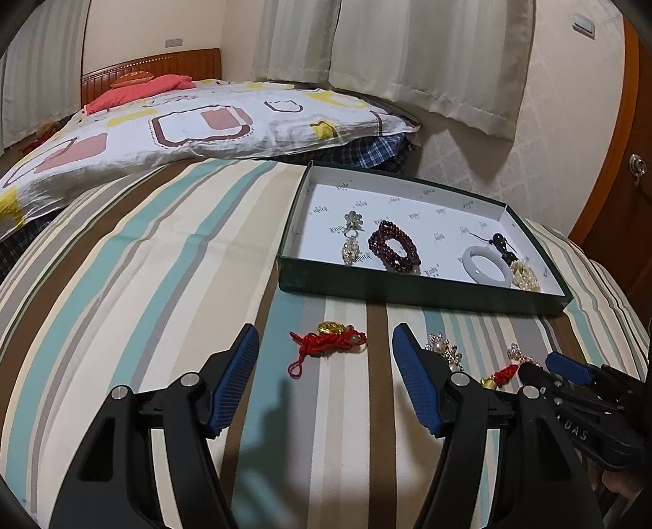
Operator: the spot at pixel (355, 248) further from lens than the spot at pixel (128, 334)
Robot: yes
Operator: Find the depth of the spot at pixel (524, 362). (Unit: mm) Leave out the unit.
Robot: 166
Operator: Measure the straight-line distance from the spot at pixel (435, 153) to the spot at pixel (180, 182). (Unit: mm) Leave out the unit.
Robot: 930
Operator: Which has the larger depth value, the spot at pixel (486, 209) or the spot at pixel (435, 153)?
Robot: spot at pixel (435, 153)
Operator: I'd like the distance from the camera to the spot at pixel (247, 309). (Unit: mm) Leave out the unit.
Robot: 187
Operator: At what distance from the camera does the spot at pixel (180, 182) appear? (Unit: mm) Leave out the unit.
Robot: 333
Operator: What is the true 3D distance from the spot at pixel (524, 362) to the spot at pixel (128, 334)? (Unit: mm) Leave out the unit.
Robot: 328
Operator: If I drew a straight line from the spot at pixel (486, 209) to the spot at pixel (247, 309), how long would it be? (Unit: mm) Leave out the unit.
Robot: 386
